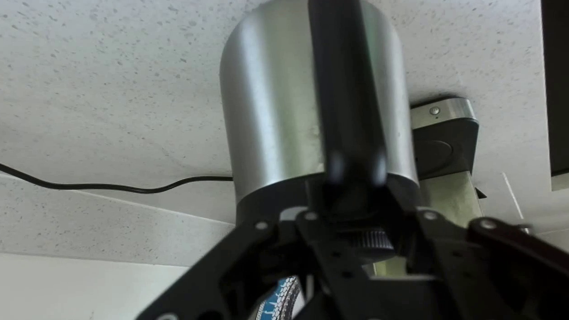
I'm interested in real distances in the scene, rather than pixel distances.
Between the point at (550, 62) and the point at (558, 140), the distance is 24.0 centimetres.
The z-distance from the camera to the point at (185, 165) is 48.3 centimetres.
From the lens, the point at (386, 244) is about 16.1 centimetres away.
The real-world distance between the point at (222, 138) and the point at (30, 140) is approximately 22.3 centimetres.
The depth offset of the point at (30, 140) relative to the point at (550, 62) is 6.8 centimetres.
